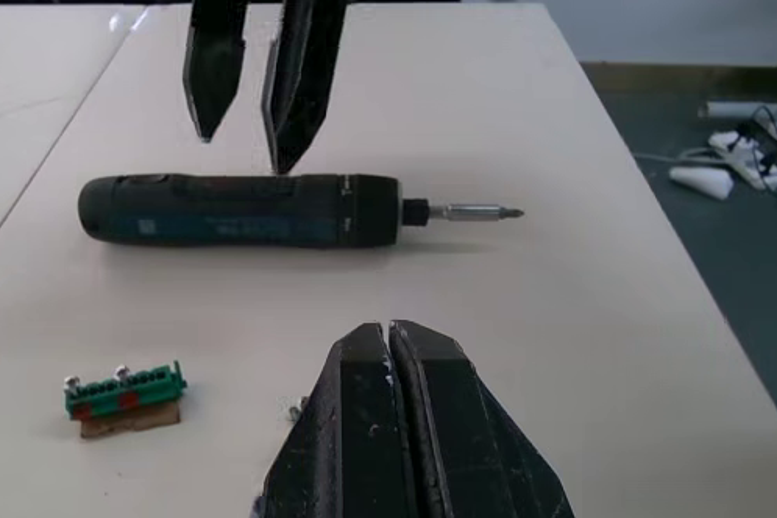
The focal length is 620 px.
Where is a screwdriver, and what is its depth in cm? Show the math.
Position in the image: (247, 209)
Edge pixels: (80, 211), (521, 211)
Size in pixels = 521 - 80 = 441 px
True size ~ 24.3 cm
Distance = focal length * true size / size in pixels = 620 * 24.3 / 441 = 34.2 cm
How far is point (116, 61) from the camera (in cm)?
54.3
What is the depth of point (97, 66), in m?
0.54
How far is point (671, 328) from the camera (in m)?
0.28
